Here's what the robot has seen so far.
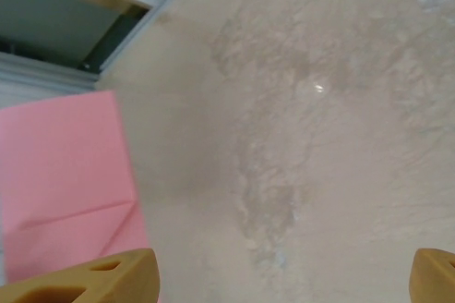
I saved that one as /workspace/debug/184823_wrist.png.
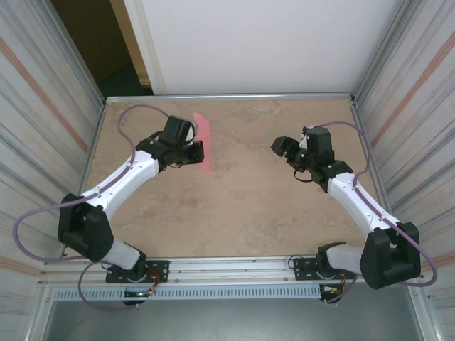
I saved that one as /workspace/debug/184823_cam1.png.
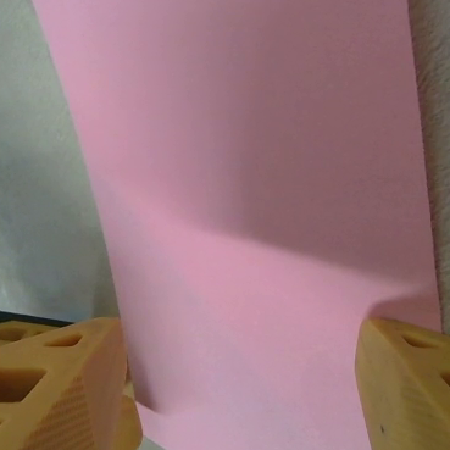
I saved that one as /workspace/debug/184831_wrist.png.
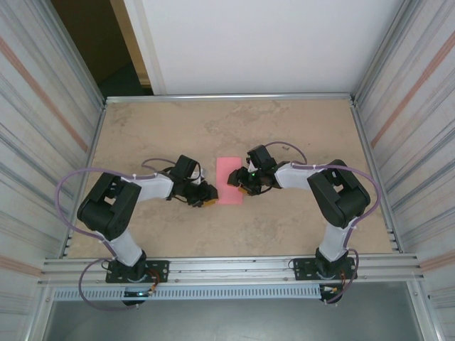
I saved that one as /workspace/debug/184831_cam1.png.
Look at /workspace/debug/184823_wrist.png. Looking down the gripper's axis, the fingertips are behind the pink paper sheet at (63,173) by 17 cm.
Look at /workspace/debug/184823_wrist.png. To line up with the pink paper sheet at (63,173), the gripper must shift left.
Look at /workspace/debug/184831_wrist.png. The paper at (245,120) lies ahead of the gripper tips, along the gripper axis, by 2 cm.
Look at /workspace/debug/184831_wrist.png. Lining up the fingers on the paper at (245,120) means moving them 0 cm left and 4 cm up.
